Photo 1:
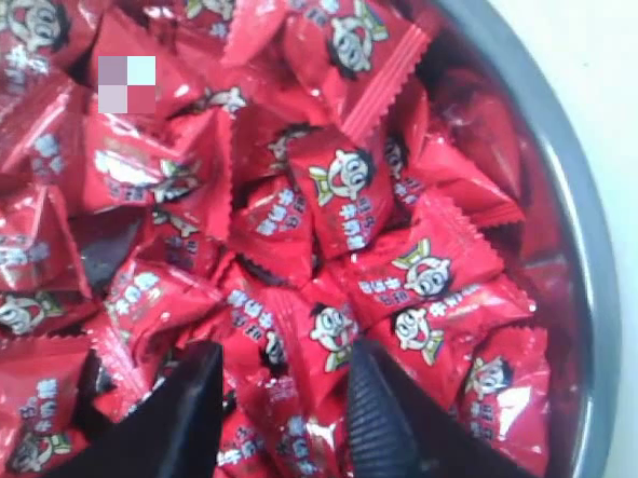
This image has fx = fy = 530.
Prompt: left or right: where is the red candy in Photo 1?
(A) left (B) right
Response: B

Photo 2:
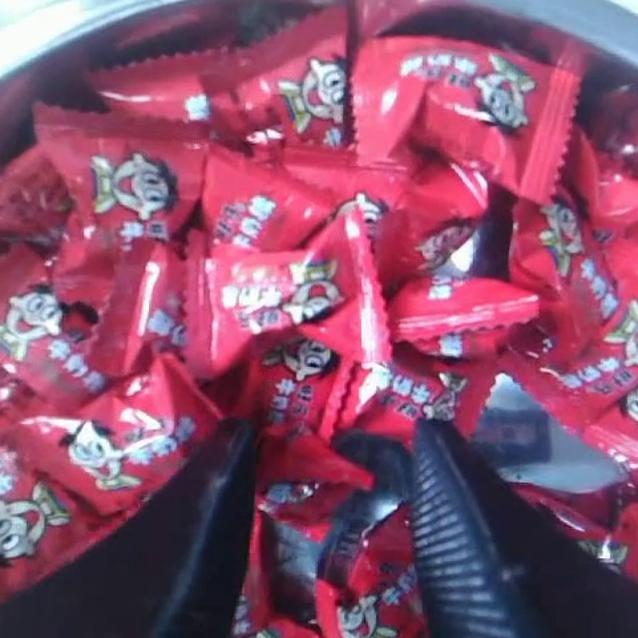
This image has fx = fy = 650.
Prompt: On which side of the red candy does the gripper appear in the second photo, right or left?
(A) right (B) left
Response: B

